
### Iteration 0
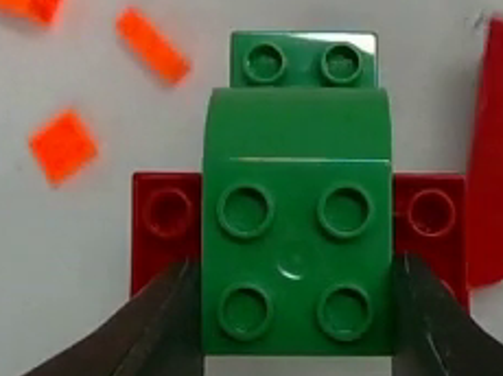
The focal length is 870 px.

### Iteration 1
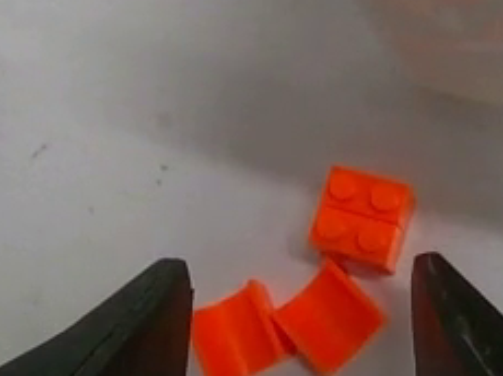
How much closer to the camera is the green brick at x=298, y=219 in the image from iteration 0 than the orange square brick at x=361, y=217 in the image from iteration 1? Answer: 2 centimetres
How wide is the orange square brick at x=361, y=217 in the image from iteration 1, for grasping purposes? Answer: 2 centimetres
